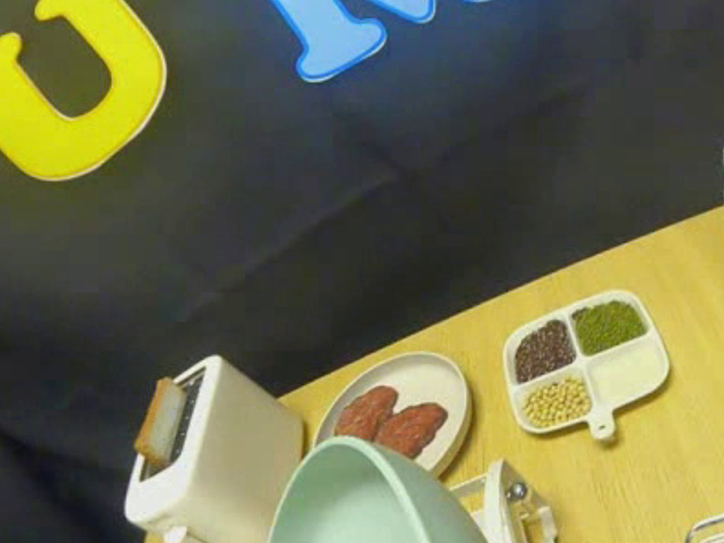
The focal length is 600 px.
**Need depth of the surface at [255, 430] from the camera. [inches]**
24.8 in

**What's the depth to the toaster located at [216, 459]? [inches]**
21.8 in

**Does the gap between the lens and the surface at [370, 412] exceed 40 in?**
No

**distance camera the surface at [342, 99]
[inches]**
26.6 in

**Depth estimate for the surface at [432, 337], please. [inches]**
28.0 in

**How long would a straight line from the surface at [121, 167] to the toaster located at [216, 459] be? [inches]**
16.6 in

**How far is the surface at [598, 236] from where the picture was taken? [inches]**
30.0 in

